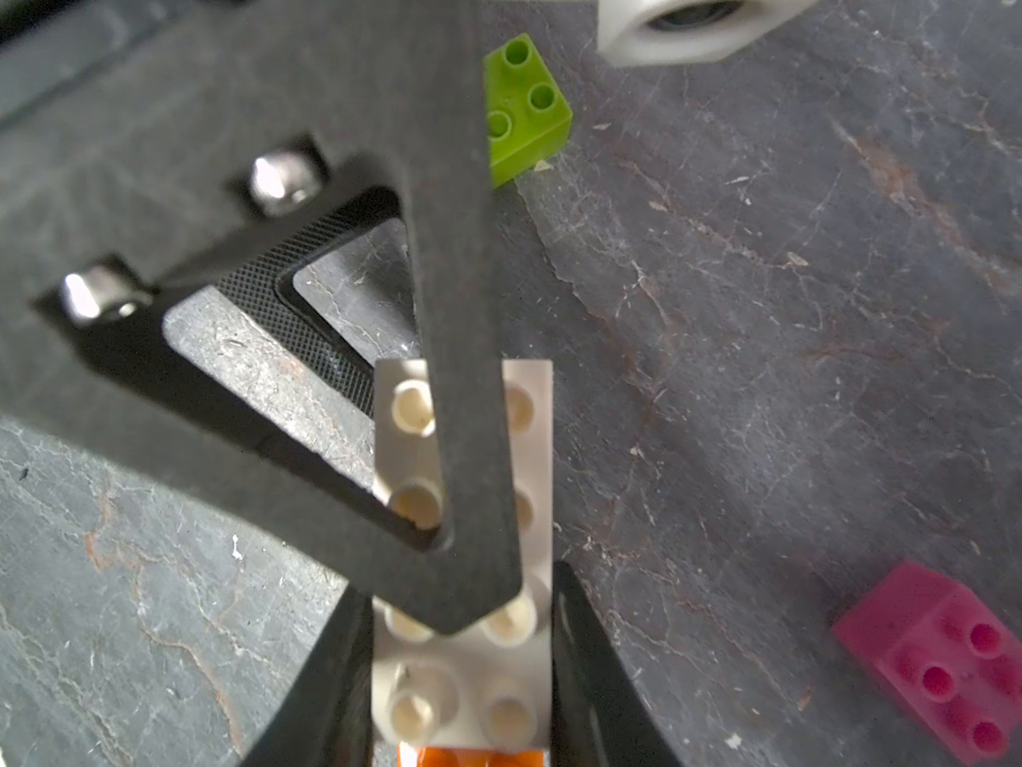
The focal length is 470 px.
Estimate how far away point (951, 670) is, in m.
0.123
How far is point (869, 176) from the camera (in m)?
0.155
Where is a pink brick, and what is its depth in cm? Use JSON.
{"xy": [950, 665], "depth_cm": 12.7}
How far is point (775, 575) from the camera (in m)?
0.149
